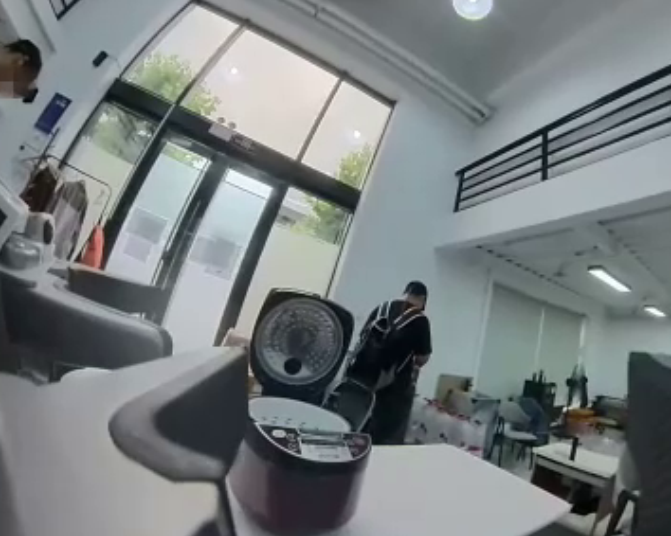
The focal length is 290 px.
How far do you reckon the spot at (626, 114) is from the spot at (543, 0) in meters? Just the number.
2.25
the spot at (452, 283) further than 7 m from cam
No
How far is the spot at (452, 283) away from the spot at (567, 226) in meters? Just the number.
1.95
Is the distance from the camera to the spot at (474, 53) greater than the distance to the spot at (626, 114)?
Yes
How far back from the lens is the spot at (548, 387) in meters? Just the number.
3.50
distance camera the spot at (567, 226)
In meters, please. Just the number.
1.95
